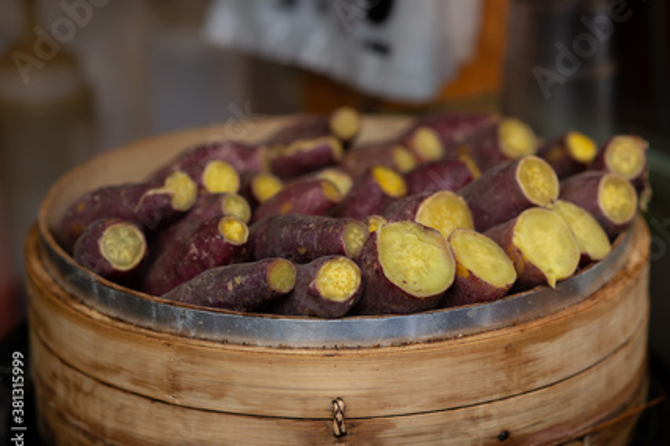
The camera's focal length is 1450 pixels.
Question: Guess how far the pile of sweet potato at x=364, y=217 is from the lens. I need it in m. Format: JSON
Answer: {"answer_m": 1.082}

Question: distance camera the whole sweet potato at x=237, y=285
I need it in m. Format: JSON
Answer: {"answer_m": 0.967}

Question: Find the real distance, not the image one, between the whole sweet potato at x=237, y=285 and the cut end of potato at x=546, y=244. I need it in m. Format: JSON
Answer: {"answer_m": 0.215}

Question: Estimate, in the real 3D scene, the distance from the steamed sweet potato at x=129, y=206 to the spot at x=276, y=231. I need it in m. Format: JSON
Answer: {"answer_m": 0.131}

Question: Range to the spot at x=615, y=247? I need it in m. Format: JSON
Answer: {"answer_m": 1.054}

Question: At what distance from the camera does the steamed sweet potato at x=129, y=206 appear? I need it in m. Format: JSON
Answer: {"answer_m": 1.083}

